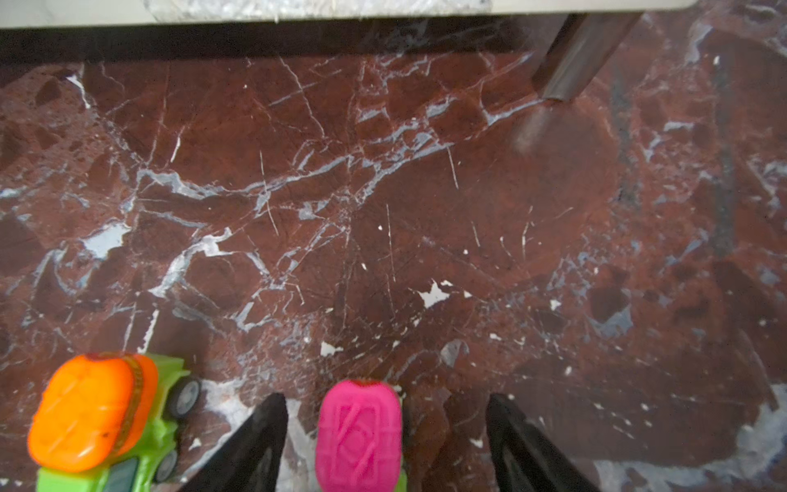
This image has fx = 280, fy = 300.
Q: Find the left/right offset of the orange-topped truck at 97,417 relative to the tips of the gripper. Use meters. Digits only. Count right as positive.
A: -0.083
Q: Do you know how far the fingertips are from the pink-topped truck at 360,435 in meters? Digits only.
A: 0.015
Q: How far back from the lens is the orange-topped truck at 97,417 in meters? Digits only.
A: 0.081
